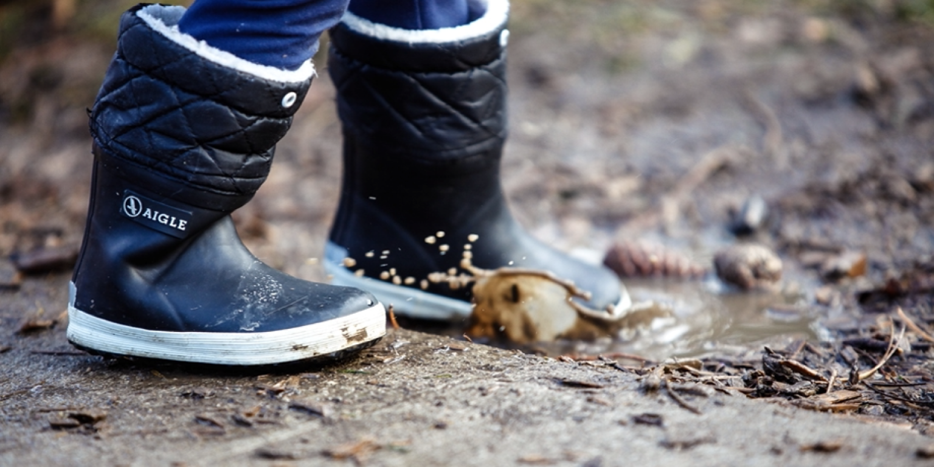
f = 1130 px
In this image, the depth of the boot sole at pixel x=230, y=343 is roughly 63.0 centimeters.
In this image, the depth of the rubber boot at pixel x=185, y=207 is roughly 62.9 centimeters.
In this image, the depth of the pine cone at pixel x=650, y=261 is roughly 89.2 centimeters.
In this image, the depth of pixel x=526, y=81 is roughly 129.5 centimeters.
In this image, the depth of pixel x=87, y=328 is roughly 64.5 centimeters.
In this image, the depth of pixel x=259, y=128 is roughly 62.5 centimeters.
